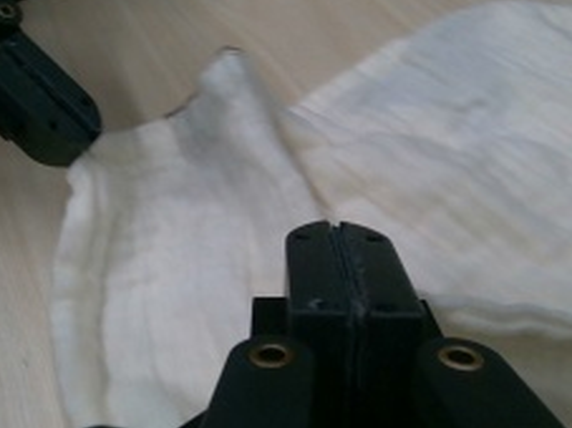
Prompt: Depth reading at the cloth at (x=527, y=152)?
Response: 201 mm

Prompt: How far back from the lens is pixel (x=3, y=192)?
Response: 215 mm

Prompt: Which object, pixel (x=207, y=242) or pixel (x=432, y=421), has more distance to the camera?
Response: pixel (x=207, y=242)

